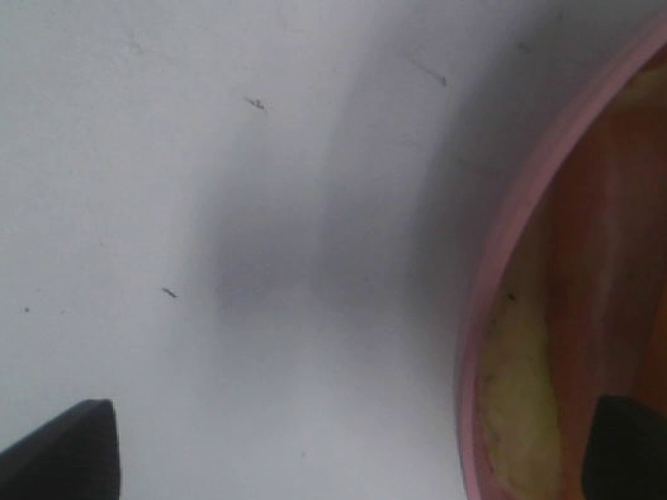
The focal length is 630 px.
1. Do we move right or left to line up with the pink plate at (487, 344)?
Right
